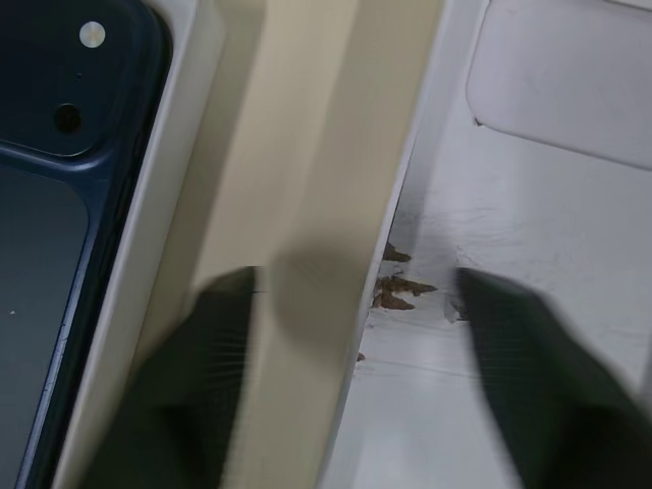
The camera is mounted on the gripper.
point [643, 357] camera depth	0.107 metres.
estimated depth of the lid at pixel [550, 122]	0.109 metres.
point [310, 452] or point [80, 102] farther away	Point [310, 452].
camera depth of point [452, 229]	0.110 metres.
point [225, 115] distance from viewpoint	0.111 metres.
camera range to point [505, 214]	0.110 metres.
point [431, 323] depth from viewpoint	0.110 metres.
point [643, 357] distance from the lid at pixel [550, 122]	0.068 metres.
